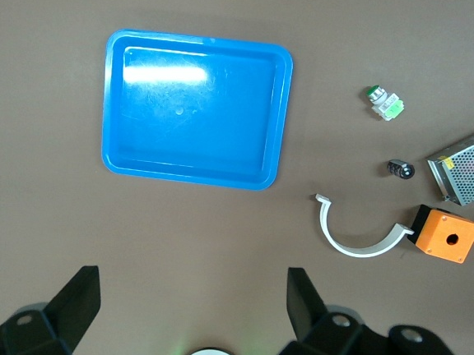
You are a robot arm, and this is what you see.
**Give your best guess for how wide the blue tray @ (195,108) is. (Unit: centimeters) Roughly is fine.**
33 centimeters

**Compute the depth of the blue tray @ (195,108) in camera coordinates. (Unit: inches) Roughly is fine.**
24 inches

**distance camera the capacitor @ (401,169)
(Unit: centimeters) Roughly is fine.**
56 centimeters

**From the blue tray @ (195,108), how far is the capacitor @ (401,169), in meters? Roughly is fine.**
0.39 meters

